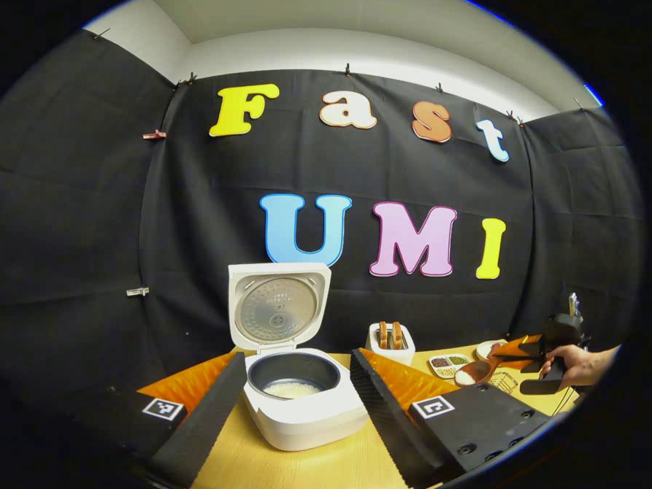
(1) Is the spot at pixel (x=331, y=201) further away from the camera than the white rice cooker near (x=302, y=403)? (Y/N)
Solution: Y
(2) distance camera the spot at pixel (x=472, y=202)
Measure in centimeters.
Solution: approx. 78.7 centimeters
(3) Is the camera more than 80 centimeters away from the spot at pixel (x=274, y=389)? (Y/N)
Solution: N
(4) Would you say the spot at pixel (x=370, y=236) sits under 100 centimeters away from the camera? (Y/N)
Solution: Y
